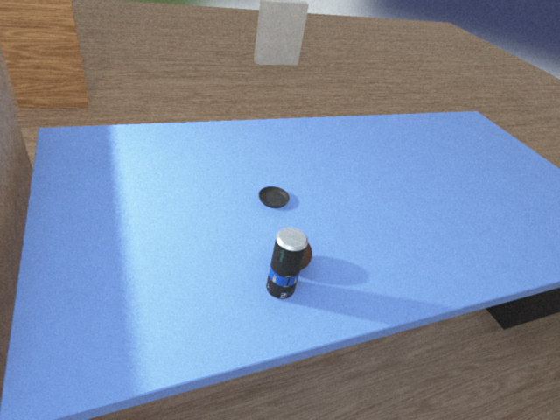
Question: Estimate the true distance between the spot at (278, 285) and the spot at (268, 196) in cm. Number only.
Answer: 29.1

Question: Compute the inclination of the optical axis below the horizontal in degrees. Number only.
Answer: 40

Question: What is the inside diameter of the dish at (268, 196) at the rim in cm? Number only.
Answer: 6.8

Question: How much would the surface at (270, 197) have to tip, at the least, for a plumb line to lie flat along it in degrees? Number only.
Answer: 90

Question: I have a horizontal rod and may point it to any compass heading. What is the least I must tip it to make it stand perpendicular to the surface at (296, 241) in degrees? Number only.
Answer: 90

